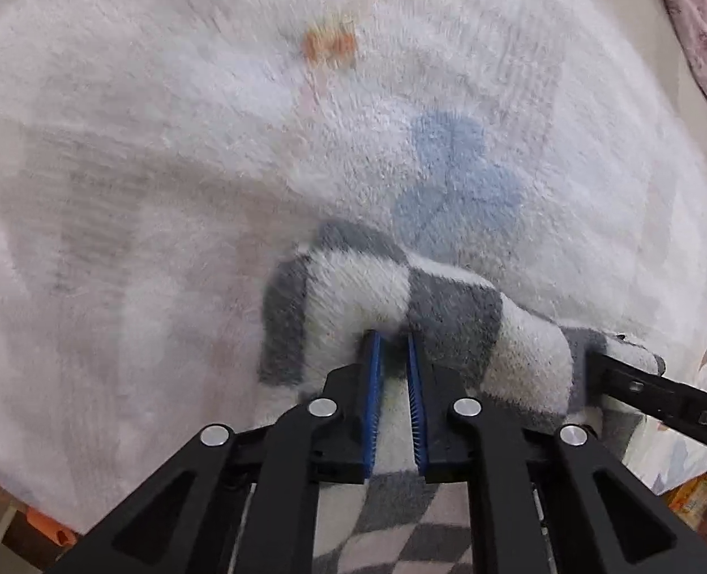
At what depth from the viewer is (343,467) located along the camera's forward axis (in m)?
0.065

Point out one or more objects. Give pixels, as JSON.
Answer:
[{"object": "grey-and-white checkered fleece garment", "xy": [457, 318]}, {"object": "white fluffy blanket", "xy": [220, 143]}]

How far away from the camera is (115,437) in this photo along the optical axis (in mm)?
145

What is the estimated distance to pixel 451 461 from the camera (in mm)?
63

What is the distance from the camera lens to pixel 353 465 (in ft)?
0.212
